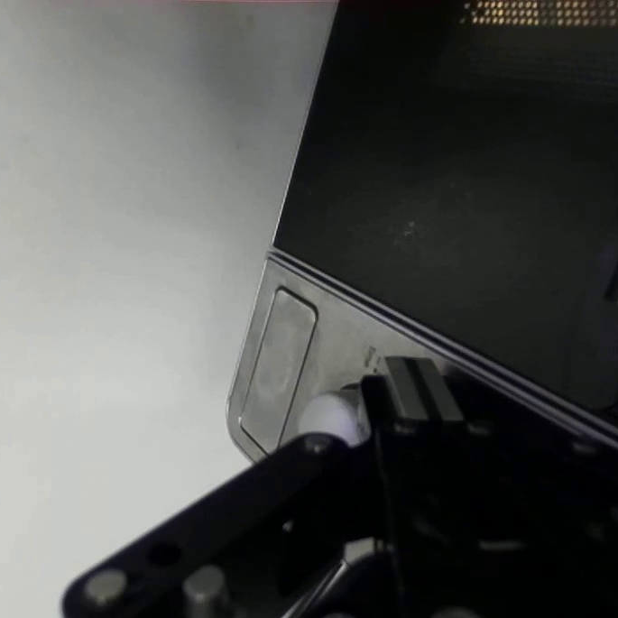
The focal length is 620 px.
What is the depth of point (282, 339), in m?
0.228
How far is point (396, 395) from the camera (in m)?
0.143
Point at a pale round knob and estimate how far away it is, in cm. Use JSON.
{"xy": [326, 416], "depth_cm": 18.9}
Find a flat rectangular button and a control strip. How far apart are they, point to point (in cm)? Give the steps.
Flat rectangular button: at (278, 366), depth ~ 22.9 cm
Control strip: at (341, 328), depth ~ 20.3 cm
Gap in the image plane ~ 2.5 cm
Depth gap = 22.9 - 20.3 = 2.6 cm
Distance = sqrt(gap in the image plane**2 + depth gap**2) = sqrt(2.5**2 + 2.6**2) = 3.6 cm
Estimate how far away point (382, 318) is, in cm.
18.9
